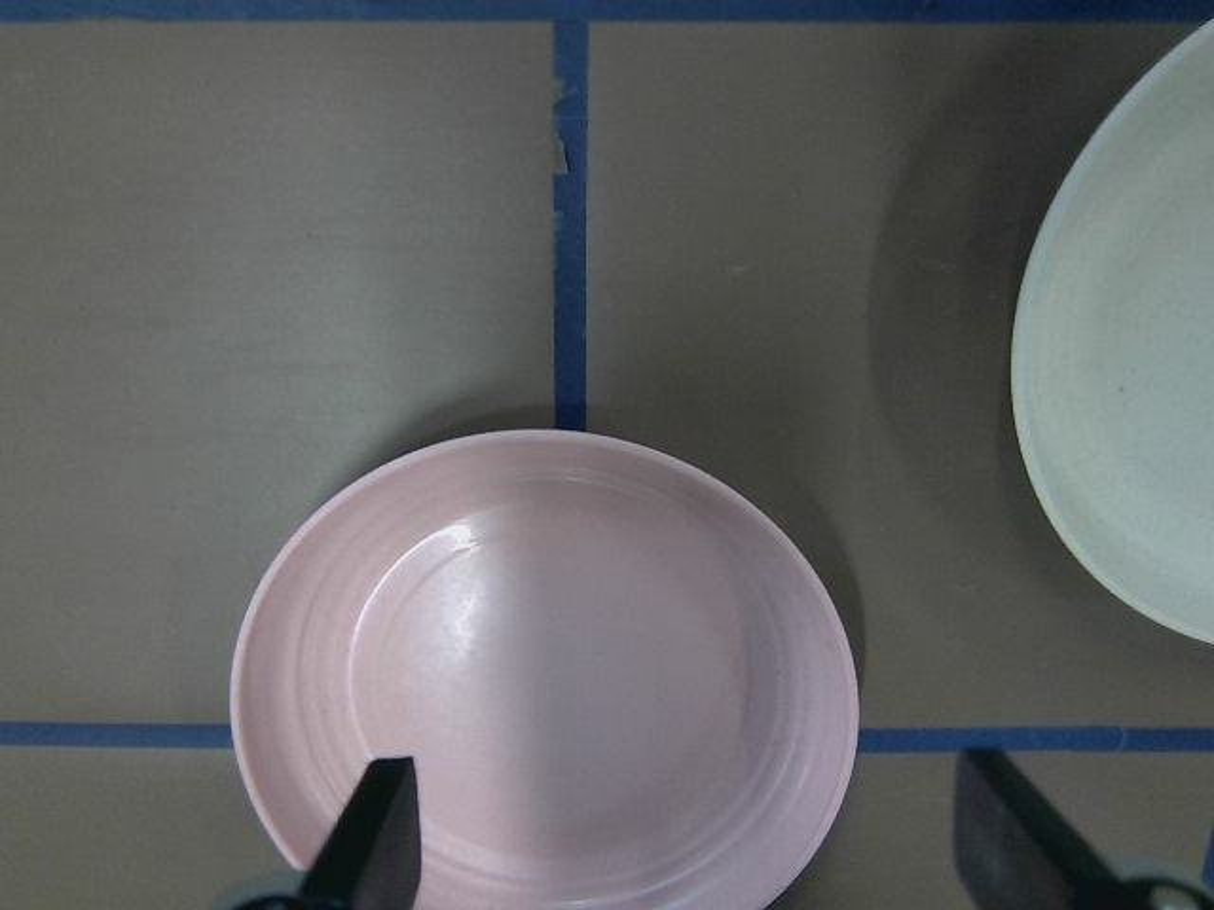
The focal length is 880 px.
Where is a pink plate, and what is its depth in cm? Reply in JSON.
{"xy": [551, 615], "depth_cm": 29.0}
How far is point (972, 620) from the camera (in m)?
0.292
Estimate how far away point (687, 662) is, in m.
0.294
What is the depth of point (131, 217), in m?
0.264
